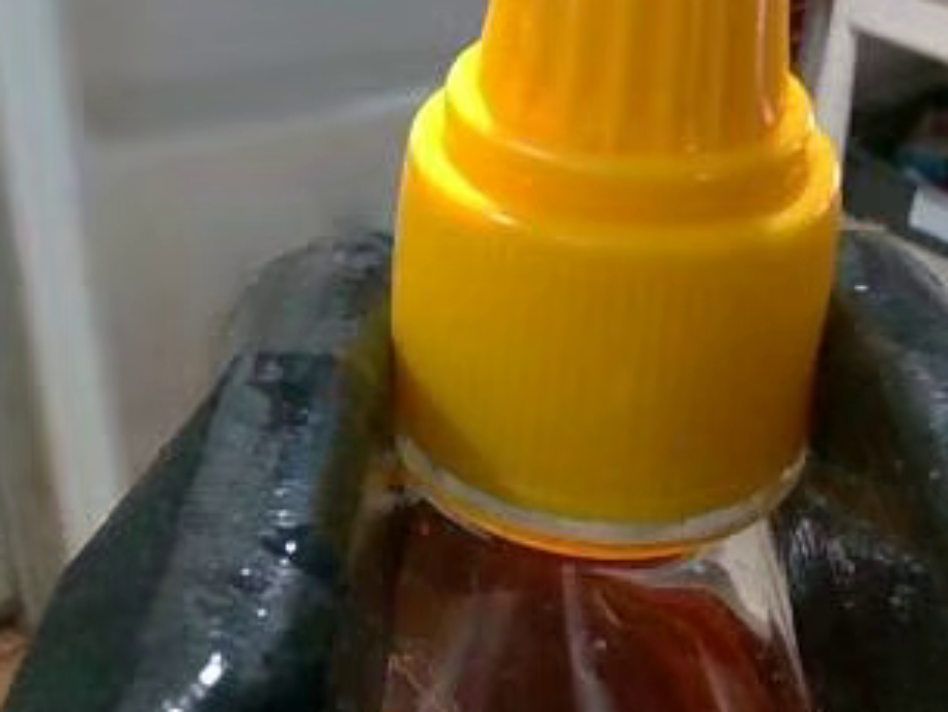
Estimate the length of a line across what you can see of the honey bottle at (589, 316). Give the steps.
True size ~ 2.7 cm
Edges: (393, 308), (821, 327)
Apparent size = sqrt((821 - 393)**2 + (327 - 308)**2) = 428 px
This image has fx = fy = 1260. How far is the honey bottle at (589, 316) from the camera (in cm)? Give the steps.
Distance from the camera = focal length * true size / apparent size = 1260 * 2.7 / 428 = 7.9 cm
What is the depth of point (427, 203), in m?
0.07
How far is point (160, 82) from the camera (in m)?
0.63
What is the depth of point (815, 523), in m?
0.09
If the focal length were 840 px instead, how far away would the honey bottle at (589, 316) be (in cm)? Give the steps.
Distance from the camera = focal length * true size / apparent size = 840 * 2.7 / 428 = 5.3 cm
